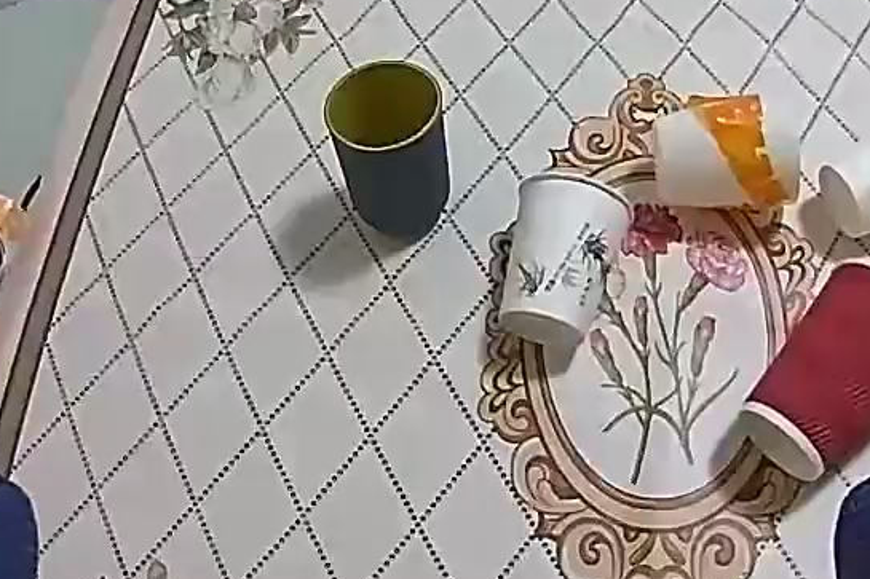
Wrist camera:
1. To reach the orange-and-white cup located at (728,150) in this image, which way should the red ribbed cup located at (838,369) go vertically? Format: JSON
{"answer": "up"}
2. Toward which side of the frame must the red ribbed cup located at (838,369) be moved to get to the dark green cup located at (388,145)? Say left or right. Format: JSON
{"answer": "left"}
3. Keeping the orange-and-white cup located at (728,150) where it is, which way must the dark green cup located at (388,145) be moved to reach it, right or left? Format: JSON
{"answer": "right"}
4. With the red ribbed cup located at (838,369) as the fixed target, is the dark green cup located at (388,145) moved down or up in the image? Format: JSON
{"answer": "down"}
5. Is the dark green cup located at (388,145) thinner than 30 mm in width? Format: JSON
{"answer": false}
